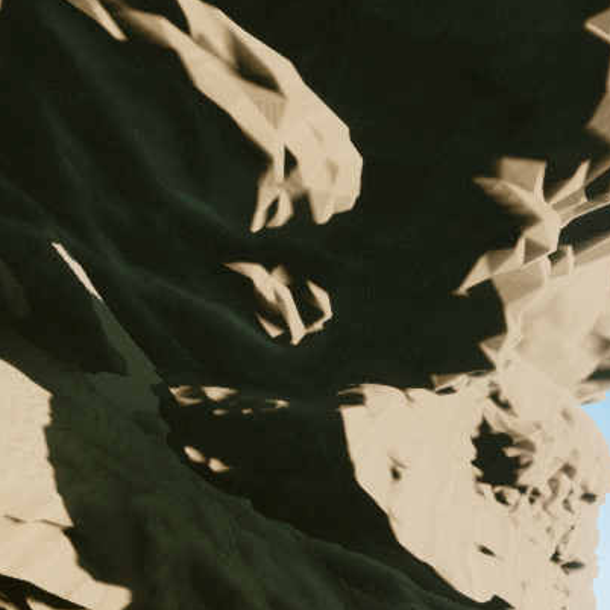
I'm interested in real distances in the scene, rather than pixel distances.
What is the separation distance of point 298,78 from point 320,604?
16.6 m

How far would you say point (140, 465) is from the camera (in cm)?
1643

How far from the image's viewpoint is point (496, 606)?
1285cm

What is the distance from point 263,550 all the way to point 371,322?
959 cm

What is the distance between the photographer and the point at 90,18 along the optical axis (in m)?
11.2

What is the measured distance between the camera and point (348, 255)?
14.8 metres

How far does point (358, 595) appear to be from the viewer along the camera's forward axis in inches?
1007

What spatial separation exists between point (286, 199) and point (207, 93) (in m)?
2.84

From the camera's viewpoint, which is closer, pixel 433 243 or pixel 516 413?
pixel 433 243

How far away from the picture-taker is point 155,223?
14.8 meters

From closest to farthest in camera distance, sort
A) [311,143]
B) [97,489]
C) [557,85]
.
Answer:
[311,143], [557,85], [97,489]

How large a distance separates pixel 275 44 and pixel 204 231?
16.1 ft

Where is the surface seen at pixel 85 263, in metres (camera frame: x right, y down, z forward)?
(-8.02, -1.39, 18.96)

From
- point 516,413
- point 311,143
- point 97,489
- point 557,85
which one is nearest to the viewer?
point 311,143

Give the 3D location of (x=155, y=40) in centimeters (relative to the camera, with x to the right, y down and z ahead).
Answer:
(-299, -529, 1103)

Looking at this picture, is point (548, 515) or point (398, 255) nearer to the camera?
point (398, 255)

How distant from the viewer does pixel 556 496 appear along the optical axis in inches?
663

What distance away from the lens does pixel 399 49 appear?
13.5 meters

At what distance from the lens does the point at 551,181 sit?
13649mm

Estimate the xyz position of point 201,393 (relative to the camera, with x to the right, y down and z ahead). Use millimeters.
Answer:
(-3260, 2887, 15440)

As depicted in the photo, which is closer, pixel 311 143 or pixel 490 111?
pixel 311 143

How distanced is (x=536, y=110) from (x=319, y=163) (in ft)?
19.7

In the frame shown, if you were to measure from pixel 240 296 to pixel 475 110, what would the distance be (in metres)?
7.84
